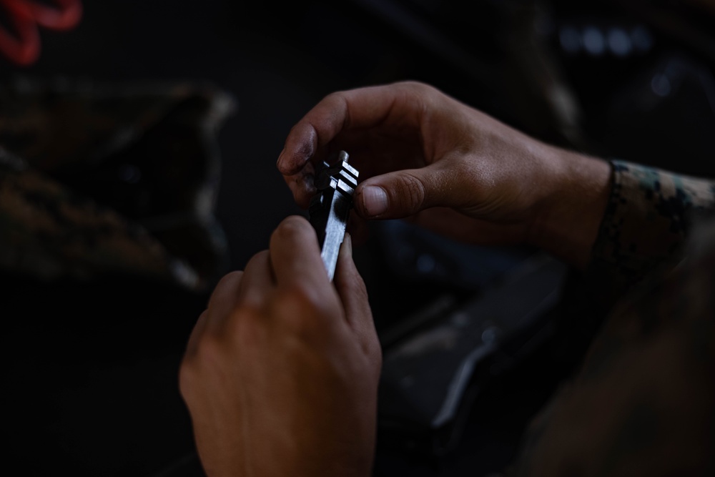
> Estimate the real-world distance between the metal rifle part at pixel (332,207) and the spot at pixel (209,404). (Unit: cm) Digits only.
11.7
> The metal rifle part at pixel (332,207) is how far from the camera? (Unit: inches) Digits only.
16.4
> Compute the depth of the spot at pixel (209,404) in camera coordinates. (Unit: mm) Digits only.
373
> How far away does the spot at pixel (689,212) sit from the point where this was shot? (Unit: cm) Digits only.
51.8
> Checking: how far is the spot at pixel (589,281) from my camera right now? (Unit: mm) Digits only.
545
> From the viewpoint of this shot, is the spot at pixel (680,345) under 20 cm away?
no
